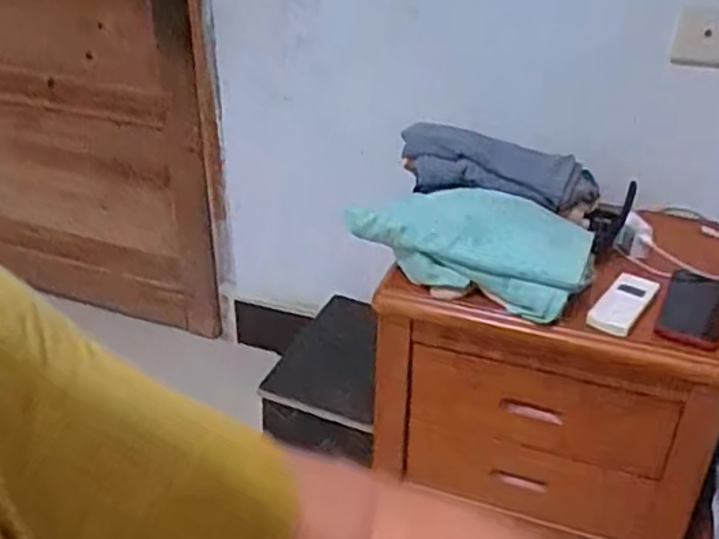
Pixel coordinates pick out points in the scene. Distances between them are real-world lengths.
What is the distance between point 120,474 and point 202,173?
4.749 ft

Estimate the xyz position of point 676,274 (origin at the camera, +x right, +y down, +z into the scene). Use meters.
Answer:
(0.468, 0.007, 1.128)

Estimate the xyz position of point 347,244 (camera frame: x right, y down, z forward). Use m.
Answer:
(-0.026, -0.057, 1.714)

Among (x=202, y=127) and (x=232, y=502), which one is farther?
(x=202, y=127)

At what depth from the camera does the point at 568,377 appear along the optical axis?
105.4cm

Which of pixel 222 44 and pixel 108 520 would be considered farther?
pixel 222 44

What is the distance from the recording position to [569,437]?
3.662ft

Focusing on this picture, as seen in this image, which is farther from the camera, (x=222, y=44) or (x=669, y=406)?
(x=222, y=44)

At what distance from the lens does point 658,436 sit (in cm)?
104.8

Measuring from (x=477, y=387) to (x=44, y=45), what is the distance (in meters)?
1.164

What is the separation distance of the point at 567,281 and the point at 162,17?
3.105 ft

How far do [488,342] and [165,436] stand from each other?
0.851 metres

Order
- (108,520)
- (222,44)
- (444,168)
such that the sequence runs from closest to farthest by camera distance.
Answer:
(108,520), (444,168), (222,44)

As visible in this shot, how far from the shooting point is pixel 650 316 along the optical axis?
3.362 ft

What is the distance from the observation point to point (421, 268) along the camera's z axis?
3.499 ft

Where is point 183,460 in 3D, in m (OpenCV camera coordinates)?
(-0.058, 0.063, 0.251)

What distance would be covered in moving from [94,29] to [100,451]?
1482 mm

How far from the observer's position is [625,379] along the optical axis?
1.006m

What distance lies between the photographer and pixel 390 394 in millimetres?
1184

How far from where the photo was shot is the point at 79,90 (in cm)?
163.9

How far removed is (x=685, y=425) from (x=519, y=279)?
30.2 centimetres

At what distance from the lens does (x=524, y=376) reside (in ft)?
3.555

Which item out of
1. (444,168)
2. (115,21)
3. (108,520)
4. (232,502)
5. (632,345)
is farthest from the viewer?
(115,21)
